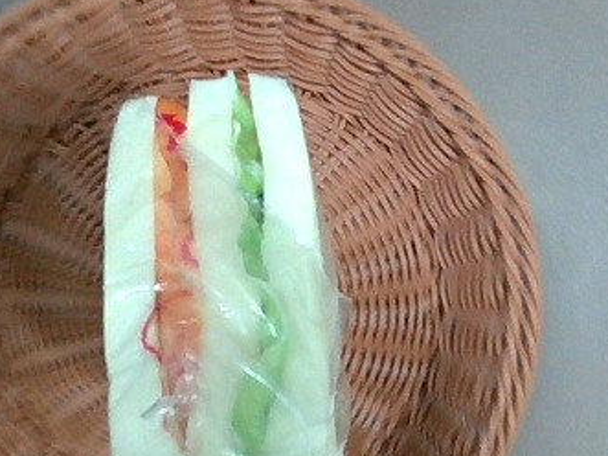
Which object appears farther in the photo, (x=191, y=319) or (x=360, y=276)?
(x=360, y=276)

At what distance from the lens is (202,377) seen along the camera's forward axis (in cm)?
12.7

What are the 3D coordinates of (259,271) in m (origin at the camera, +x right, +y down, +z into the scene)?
(-0.008, 0.008, 0.138)

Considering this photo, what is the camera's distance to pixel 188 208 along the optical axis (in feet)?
0.468

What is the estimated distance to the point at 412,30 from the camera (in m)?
0.335

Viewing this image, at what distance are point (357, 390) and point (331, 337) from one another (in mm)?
213

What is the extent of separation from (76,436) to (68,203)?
0.117m

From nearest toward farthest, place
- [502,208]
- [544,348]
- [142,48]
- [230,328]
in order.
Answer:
[230,328]
[502,208]
[142,48]
[544,348]

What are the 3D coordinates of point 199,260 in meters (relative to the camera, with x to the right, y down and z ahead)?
(-0.020, 0.006, 0.137)

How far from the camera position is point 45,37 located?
29.7 cm

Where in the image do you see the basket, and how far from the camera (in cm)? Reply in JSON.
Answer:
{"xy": [460, 239], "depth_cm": 31.7}

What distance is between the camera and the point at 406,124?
1.009ft

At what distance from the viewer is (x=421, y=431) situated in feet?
1.094

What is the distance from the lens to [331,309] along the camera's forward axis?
0.140 m

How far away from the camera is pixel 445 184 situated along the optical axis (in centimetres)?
31.0

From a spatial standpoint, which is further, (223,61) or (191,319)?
(223,61)

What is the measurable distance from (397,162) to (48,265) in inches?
6.85

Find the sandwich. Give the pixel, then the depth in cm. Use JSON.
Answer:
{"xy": [219, 368], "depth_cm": 12.8}
